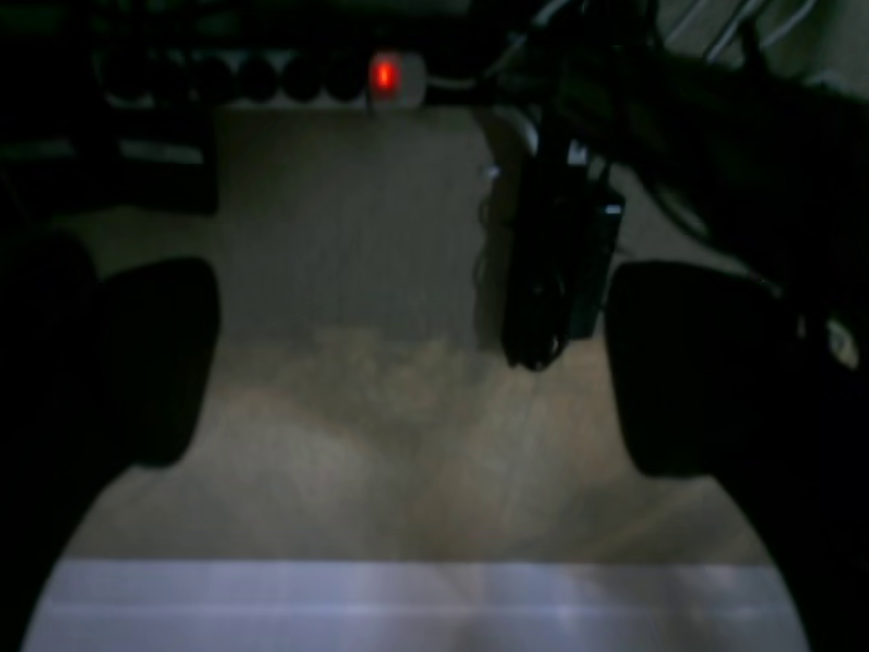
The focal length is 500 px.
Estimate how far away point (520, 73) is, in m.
0.479
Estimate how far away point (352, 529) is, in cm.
95.2
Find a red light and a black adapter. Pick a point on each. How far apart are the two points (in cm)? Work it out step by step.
Red light: pixel (385, 76), depth ≈ 45.7 cm
Black adapter: pixel (555, 264), depth ≈ 60.4 cm
Difference in the image plane ≈ 24.9 cm
Depth difference = 60.4 - 45.7 = 14.7 cm
Distance = √(difference in the image plane² + depth difference²) = √(24.9² + 14.7²) = 28.9 cm
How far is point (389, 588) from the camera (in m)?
0.959
